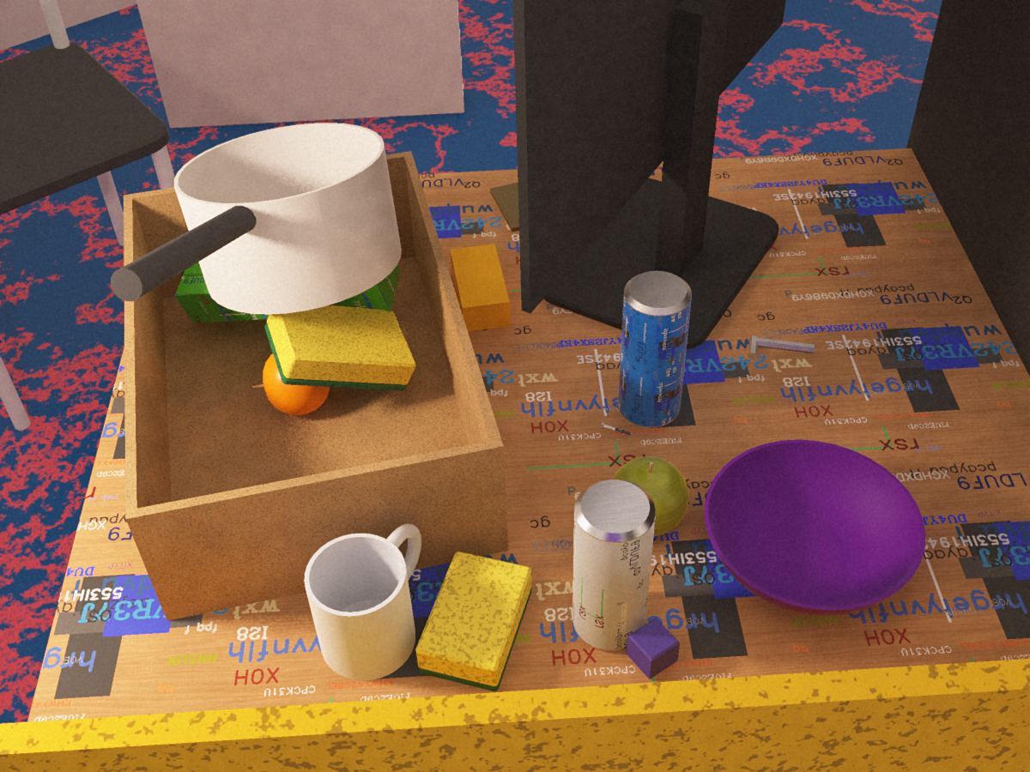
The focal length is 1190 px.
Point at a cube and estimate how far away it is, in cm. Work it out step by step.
Position in the image: (652, 648)
Endpoints: (639, 628), (666, 667)
Size in pixels = √((666 − 639)² + (667 − 628)²) = 47 px
Actual size ≈ 3.3 cm
Distance = focal length × actual size ÷ size in pixels = 1190 × 3.3 ÷ 47 = 83.6 cm
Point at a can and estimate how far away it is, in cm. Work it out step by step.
Position in the image: (611, 562)
Endpoints: (574, 564), (650, 566)
Size in pixels = √((650 − 574)² + (566 − 564)²) = 76 px
Actual size ≈ 5.1 cm
Distance = focal length × actual size ÷ size in pixels = 1190 × 5.1 ÷ 76 = 79.9 cm
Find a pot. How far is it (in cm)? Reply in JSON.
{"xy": [281, 234], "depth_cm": 90.4}
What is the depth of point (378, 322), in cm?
101.8
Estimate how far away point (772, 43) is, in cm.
306.3
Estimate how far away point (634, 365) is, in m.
0.96
